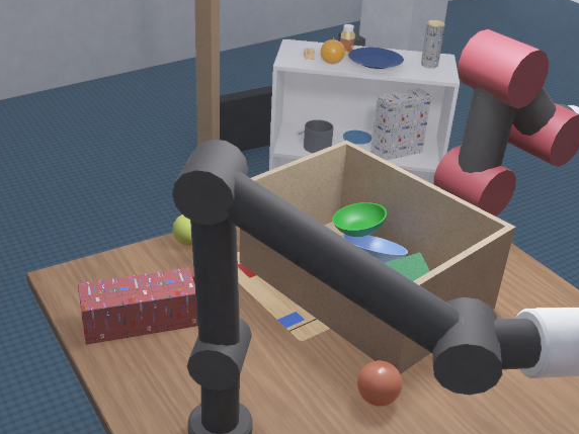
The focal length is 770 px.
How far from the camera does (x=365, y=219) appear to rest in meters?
1.420

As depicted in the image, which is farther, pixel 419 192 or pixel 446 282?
pixel 419 192

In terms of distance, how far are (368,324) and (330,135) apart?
1310 mm

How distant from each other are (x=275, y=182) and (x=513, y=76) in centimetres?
43.7

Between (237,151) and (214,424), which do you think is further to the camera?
(214,424)

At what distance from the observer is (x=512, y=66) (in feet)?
4.067

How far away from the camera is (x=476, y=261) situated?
1.186 metres

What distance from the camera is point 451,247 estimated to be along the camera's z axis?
1.335m

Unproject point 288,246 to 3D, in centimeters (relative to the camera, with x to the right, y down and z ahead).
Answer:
(0.0, 3.0, 79.2)

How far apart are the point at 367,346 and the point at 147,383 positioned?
343mm

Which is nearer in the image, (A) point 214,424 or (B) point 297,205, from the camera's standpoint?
(A) point 214,424

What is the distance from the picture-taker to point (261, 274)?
4.453 ft

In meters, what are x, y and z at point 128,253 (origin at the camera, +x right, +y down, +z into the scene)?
(-0.296, 0.067, 1.407)

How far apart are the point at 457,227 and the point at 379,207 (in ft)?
0.522

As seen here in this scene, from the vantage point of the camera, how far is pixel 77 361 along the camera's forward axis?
1.165 metres

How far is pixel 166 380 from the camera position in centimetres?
114.0

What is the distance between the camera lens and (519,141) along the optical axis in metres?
1.401
